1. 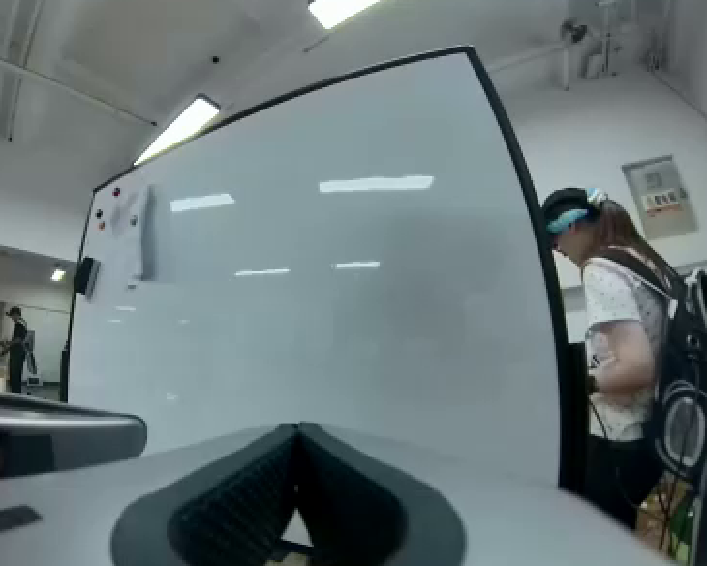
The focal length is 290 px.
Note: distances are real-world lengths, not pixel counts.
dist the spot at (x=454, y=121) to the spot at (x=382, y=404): 49.6 centimetres
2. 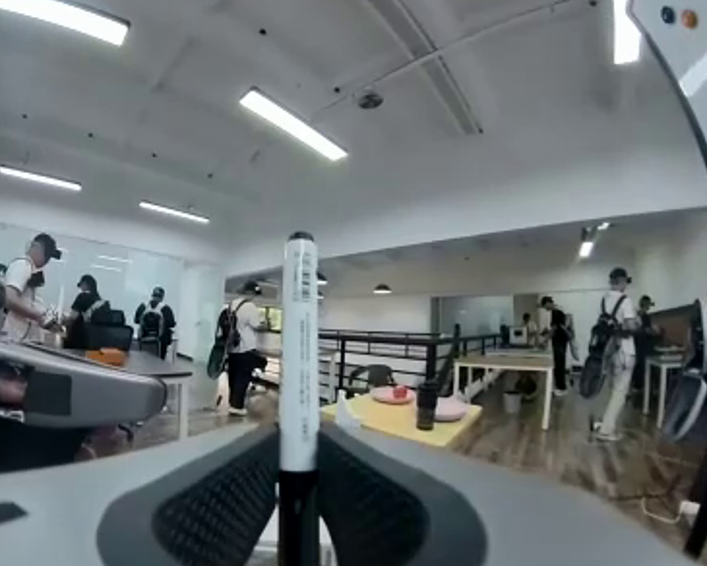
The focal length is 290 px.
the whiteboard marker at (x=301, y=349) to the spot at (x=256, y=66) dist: 328.9 centimetres
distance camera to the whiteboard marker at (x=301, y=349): 12.1 centimetres
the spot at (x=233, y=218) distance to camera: 547.6 centimetres
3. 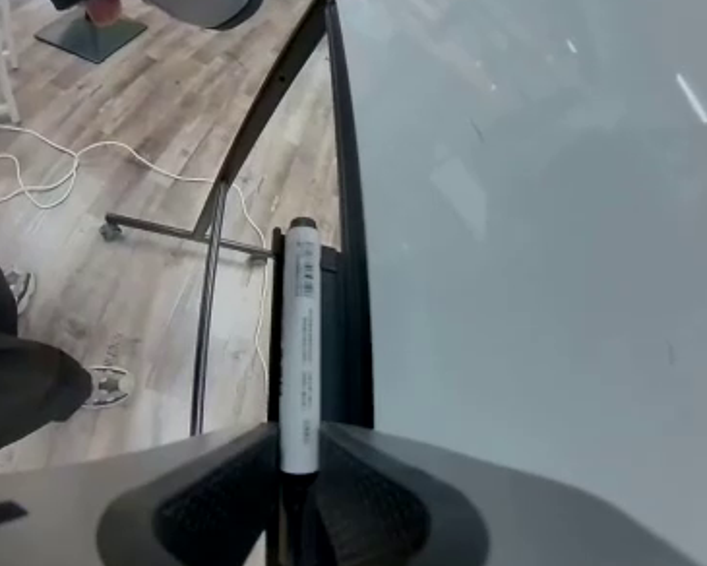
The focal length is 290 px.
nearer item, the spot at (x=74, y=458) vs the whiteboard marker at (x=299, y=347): the whiteboard marker at (x=299, y=347)
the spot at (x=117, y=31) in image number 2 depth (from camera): 113.1 centimetres
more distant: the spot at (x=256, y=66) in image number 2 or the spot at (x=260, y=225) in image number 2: the spot at (x=260, y=225) in image number 2
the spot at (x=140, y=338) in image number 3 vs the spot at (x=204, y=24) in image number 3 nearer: the spot at (x=204, y=24) in image number 3
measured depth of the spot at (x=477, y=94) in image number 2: 259.1 centimetres
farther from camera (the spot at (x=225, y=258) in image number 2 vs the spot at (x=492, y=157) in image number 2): the spot at (x=225, y=258) in image number 2
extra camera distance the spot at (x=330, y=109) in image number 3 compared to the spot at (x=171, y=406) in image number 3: 86.3 centimetres
